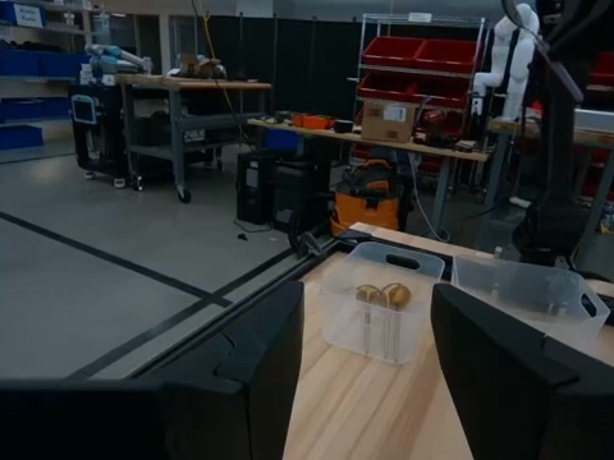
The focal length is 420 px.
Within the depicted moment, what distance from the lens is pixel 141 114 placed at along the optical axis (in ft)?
12.686

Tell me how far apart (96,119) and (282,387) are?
4255mm

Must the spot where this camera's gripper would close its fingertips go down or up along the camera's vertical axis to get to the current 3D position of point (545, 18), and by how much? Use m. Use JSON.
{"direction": "up", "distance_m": 0.277}

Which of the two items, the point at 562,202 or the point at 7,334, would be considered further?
the point at 7,334

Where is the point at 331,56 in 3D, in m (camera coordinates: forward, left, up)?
(4.631, -0.288, 1.939)

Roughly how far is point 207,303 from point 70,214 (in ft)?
5.673

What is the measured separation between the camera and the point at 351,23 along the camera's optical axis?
4.434 meters

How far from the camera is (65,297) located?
2.175 meters

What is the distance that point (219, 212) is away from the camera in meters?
3.484

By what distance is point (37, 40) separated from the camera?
5392 millimetres

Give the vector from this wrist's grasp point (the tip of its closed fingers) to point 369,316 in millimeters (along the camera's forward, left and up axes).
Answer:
(459, -68, -99)

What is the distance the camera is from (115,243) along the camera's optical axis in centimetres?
281.3

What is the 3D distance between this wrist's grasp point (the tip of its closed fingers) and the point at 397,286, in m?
0.569

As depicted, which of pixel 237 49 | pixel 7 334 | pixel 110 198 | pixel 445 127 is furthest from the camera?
pixel 237 49

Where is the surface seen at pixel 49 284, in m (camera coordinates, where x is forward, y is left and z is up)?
(2.289, 1.364, -0.290)

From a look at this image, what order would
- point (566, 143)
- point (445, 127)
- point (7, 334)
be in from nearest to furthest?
point (566, 143) → point (7, 334) → point (445, 127)

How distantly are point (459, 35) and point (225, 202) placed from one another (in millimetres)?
2551

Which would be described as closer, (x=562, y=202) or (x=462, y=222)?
(x=562, y=202)

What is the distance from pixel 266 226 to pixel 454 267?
2631 millimetres

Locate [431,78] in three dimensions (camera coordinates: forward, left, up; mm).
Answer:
(3486, -1075, 1302)

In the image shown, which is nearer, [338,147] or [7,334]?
[7,334]

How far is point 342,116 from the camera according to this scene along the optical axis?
4668 millimetres

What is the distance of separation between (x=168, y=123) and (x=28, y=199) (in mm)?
1271

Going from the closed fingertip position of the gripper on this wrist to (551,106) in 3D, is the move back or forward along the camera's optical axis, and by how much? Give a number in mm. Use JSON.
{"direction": "forward", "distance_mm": 484}

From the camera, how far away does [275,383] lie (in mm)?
75

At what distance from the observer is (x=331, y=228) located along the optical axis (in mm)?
3036

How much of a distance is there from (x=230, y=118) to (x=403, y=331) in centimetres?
351.2
